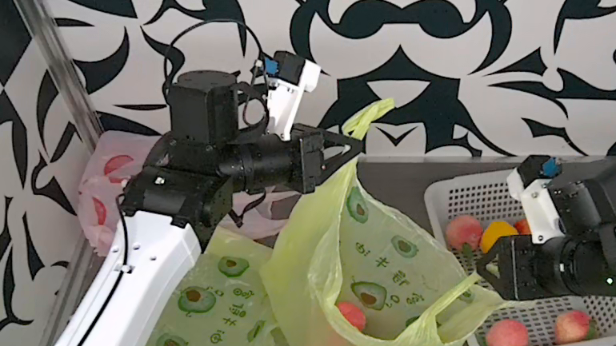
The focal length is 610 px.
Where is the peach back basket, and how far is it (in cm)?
(573, 325), 92.5 cm
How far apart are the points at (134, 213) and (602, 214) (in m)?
0.40
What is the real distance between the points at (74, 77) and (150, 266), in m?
0.75
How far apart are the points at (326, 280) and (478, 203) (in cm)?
43.4
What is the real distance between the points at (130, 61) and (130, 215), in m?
0.67
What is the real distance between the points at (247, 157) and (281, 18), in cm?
48.9
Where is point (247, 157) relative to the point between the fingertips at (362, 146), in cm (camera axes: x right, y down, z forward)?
-11.7, 2.3, -9.3
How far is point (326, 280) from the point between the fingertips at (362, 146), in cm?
16.8
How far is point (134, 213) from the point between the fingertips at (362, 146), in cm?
28.5
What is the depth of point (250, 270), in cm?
103.1
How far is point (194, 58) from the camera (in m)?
1.08
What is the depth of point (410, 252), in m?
0.77
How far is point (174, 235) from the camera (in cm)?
51.7
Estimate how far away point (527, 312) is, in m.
1.00
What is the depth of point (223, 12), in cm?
102.7
